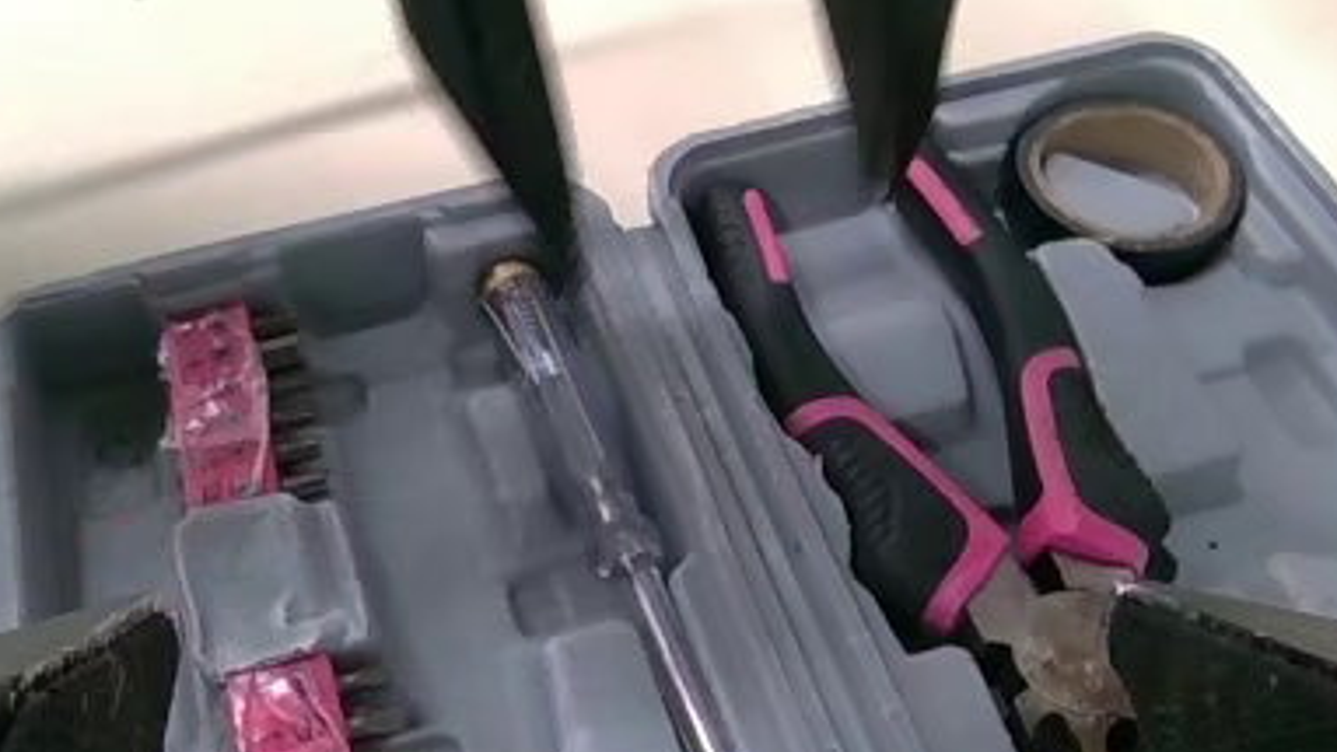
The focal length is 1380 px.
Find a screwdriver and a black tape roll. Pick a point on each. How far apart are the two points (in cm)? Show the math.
Screwdriver: at (516, 299), depth ≈ 25.3 cm
Black tape roll: at (1118, 131), depth ≈ 27.0 cm
Difference across the image ≈ 12.4 cm
Depth difference = 27.0 - 25.3 = 1.7 cm
Distance = √(difference across the image² + depth difference²) = √(12.4² + 1.7²) = 12.5 cm
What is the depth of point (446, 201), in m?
0.259
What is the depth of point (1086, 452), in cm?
22.1
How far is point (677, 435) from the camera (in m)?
0.230
